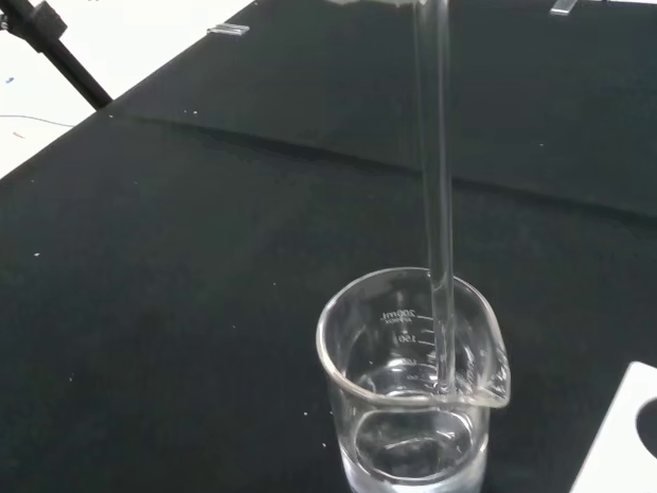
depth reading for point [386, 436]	10.2 inches
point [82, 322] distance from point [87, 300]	0.7 inches
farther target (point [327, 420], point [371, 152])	point [371, 152]
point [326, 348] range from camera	9.4 inches
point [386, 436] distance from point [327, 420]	2.8 inches
